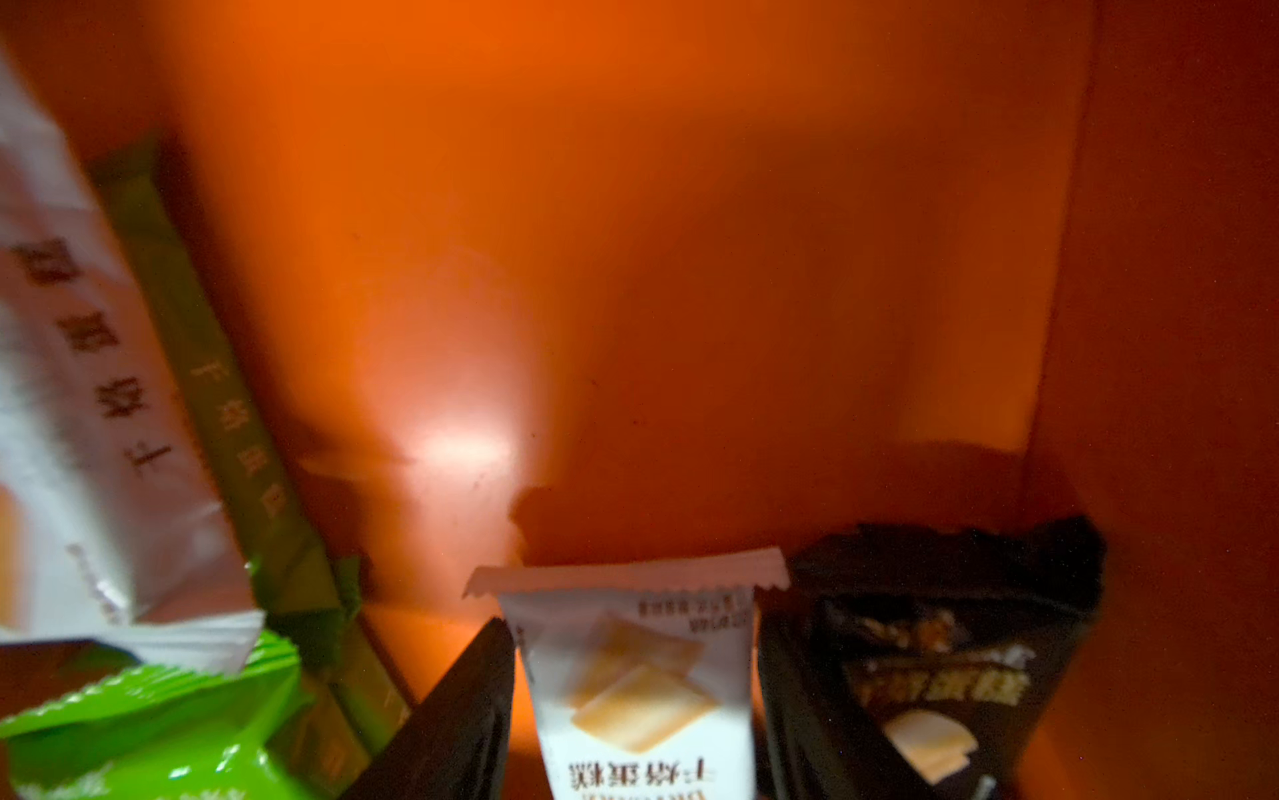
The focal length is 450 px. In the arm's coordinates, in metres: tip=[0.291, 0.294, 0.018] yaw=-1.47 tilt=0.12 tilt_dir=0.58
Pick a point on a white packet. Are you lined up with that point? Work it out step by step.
White packet: at (633, 637)
Going straight down, the gripper lands at: (634, 648)
Offset right in the picture ≈ 0.000 m
Offset up in the picture ≈ 0.012 m
Picture right, in the arm's axes = (cos(yaw), sin(yaw)) = (cos(-1.47), sin(-1.47)) = (0.101, -0.995)
Picture up, in the arm's axes = (-sin(yaw), cos(yaw)) = (0.995, 0.101)
Move = offset right * picture right + offset up * picture up = 0.000 * (0.101, -0.995) + 0.012 * (0.995, 0.101) = (0.012, 0.001) m
Goal = tip + move = (0.291, 0.294) + (0.012, 0.001) = (0.303, 0.295) m
Distance to move = sqrt(0.012^2 + 0.001^2) = 0.012 m
Lined up (within 0.02 m)? 0.012 < 0.02, so yes
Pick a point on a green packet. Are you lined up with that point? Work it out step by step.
Green packet: at (290, 576)
Going straight down, the gripper lands at: (634, 648)
Offset right in the picture ≈ -0.061 m
Offset up in the picture ≈ 0.023 m
Picture right, in the arm's axes = (cos(yaw), sin(yaw)) = (cos(-1.47), sin(-1.47)) = (0.101, -0.995)
Picture up, in the arm's axes = (-sin(yaw), cos(yaw)) = (0.995, 0.101)
Move = offset right * picture right + offset up * picture up = -0.061 * (0.101, -0.995) + 0.023 * (0.995, 0.101) = (0.017, 0.063) m
Goal = tip + move = (0.291, 0.294) + (0.017, 0.063) = (0.308, 0.357) m
Distance to move = sqrt(0.017^2 + 0.063^2) = 0.065 m
Lined up (within 0.02 m)? 0.065 >= 0.02, so no
